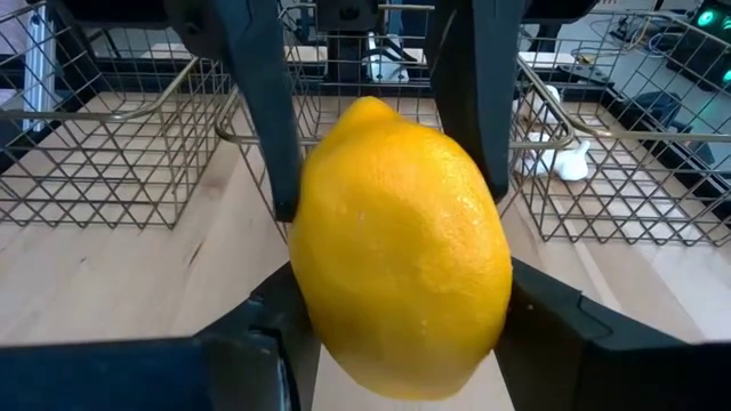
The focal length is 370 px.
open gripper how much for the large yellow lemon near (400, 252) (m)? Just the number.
0.051
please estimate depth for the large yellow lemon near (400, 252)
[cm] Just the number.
7.1
